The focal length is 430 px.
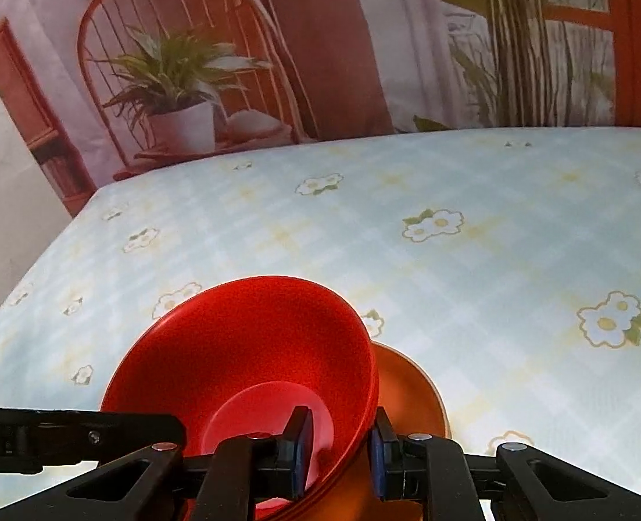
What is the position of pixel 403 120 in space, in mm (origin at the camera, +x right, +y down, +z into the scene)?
(104, -183, 539)

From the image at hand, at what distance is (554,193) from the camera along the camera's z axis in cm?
30.3

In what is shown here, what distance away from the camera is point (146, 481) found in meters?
0.069

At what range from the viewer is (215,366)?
0.189m

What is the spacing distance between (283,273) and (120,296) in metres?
0.167

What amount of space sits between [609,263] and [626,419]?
112mm

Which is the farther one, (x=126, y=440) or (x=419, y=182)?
(x=419, y=182)

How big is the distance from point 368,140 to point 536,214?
23.2 cm

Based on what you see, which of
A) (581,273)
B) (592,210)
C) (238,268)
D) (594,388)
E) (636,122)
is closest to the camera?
(594,388)

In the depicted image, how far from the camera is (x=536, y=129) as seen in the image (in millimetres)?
397

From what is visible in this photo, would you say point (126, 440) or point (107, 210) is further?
point (107, 210)

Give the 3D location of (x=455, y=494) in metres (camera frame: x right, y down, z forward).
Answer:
(0.024, 0.041, 0.066)

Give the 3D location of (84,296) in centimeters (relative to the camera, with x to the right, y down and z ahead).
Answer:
(-24.3, 3.1, 40.1)

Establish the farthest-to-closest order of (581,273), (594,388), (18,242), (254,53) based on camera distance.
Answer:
(18,242), (254,53), (581,273), (594,388)

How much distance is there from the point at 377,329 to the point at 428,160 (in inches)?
8.24

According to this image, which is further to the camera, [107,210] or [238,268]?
[107,210]

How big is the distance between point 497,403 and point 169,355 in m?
0.155

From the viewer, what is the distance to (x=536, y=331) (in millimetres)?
214

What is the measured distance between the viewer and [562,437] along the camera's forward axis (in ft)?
0.535

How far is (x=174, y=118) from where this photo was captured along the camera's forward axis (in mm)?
660

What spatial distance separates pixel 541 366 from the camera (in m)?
0.196

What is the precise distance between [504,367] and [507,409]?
0.083 feet

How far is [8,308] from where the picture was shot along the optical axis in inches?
18.27
